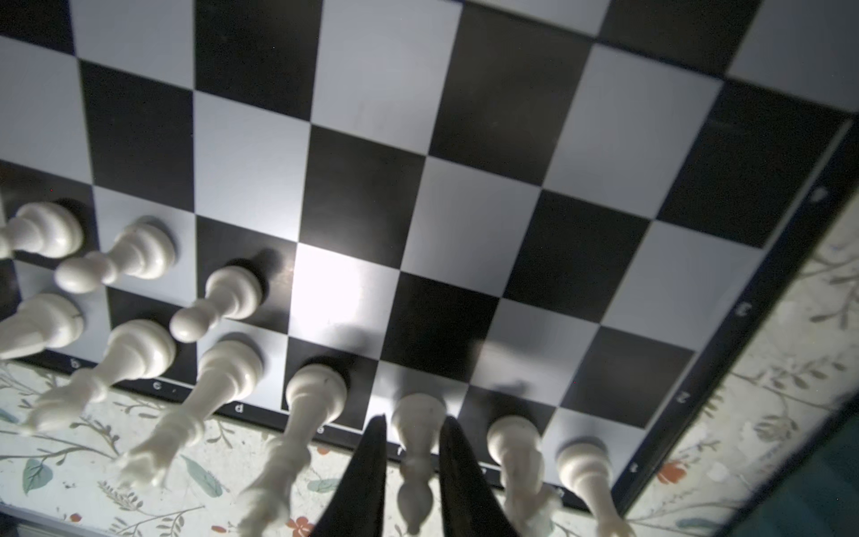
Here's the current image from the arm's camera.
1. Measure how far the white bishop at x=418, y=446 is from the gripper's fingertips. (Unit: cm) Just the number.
0.4
